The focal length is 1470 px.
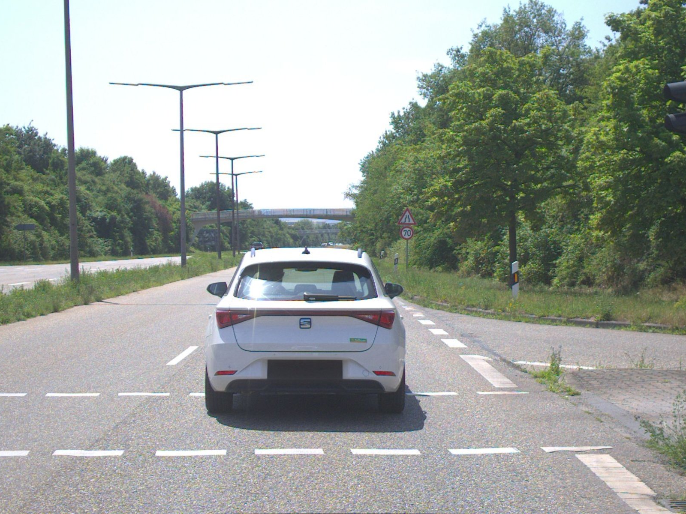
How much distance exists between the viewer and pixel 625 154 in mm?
34786

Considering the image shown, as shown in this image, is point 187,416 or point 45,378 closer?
point 187,416

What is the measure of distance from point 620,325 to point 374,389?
14.3 metres

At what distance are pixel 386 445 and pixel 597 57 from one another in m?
66.8

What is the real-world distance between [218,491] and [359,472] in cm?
119

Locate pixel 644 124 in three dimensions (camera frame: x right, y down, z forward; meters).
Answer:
(6.80, -2.97, 33.19)

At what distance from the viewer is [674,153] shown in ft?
106

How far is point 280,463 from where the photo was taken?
9929 millimetres

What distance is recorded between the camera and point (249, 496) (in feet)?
28.6

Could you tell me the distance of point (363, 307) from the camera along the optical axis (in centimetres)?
1159

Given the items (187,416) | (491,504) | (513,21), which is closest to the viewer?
(491,504)

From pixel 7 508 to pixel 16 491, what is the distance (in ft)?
1.96

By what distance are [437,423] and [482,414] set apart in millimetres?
933

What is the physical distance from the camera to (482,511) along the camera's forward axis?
8.35m

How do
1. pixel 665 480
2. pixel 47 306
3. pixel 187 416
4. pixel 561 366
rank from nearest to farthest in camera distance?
pixel 665 480 < pixel 187 416 < pixel 561 366 < pixel 47 306

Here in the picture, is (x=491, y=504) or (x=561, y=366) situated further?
(x=561, y=366)

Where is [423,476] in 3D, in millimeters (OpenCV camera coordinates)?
(518, 1401, 9412)

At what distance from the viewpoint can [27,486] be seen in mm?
8939

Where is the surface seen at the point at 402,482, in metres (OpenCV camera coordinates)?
(0.38, 1.41, 9.26)

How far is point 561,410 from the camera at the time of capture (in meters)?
13.1

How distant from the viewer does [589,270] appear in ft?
149

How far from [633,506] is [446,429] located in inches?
138
